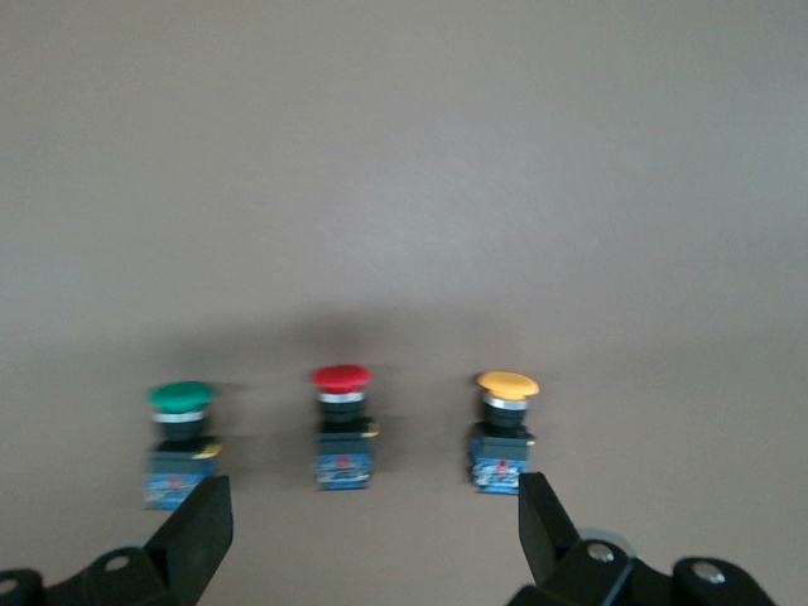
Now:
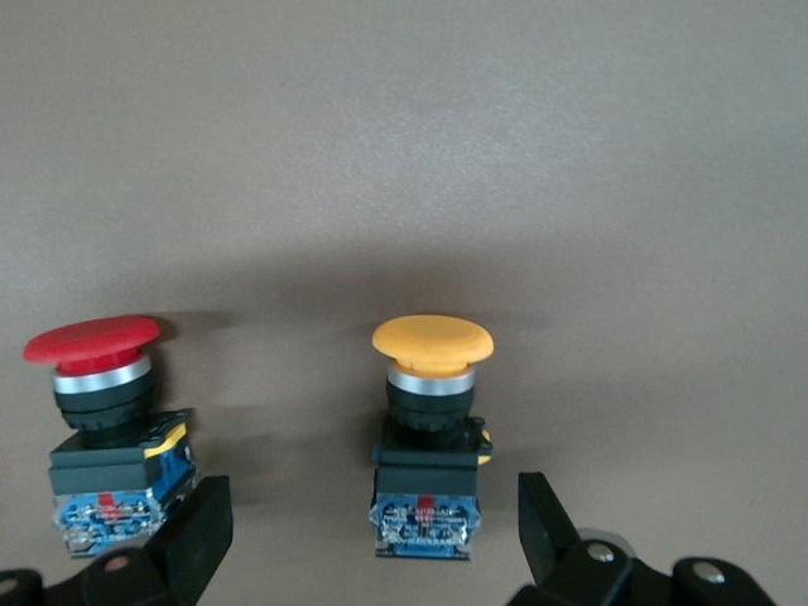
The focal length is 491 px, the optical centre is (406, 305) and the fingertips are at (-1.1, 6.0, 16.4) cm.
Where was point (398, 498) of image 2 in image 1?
[489, 461]
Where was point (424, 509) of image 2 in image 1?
[502, 467]
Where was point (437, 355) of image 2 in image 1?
[513, 390]
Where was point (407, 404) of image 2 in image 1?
[495, 414]
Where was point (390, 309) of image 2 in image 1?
[482, 366]
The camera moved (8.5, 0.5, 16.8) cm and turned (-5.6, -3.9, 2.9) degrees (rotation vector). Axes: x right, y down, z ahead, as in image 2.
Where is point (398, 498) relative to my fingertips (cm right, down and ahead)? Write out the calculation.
Match in image 1: (489, 461)
Lens distortion: small
Without the rotation = (489, 461) rotated by (5.6, 3.9, -2.9) degrees = (528, 406)
Disparity in x = 528 - 398 = 130 px
Pixels from centre = 528 - 406 = 122 px
Depth = (focal length · move right - pixels from centre · move ahead) / disparity = (491 · 8.5 - 122 · 16.8) / 130 = (4173.5 - 2049.6) / 130 = 2123.9 / 130 = 16.3 cm
Right of the camera = (x - centre x) · depth / focal length = (398 - 406) · 16.3 / 491 = -0.3 cm
Down from the camera = (y - centre y) · depth / focal length = (498 - 305) · 16.3 / 491 = 6.4 cm
From the fingertips = (right, down, depth) - fingertips = (-0.3, 6.4, 16.3) - (-1.1, 6.0, 16.4) = (0.8, 0.4, -0.1) cm
Between the fingers? yes
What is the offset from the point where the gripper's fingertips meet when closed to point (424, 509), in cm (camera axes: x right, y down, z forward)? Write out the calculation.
Match in image 1: (502, 467)
Lens distortion: small
Without the rotation = (502, 467) rotated by (5.6, 3.9, -2.9) degrees = (541, 412)
Disparity in x = 541 - 424 = 117 px
Pixels from centre = 541 - 406 = 135 px
Depth = (focal length · move right - pixels from centre · move ahead) / disparity = (491 · 8.5 - 135 · 16.8) / 117 = (4173.5 - 2268) / 117 = 1905.5 / 117 = 16.3 cm
Right of the camera = (x - centre x) · depth / focal length = (424 - 406) · 16.3 / 491 = 0.6 cm
Down from the camera = (y - centre y) · depth / focal length = (509 - 305) · 16.3 / 491 = 6.8 cm
From the fingertips = (right, down, depth) - fingertips = (0.6, 6.8, 16.3) - (-1.1, 6.0, 16.4) = (1.7, 0.8, -0.1) cm
Between the fingers? yes
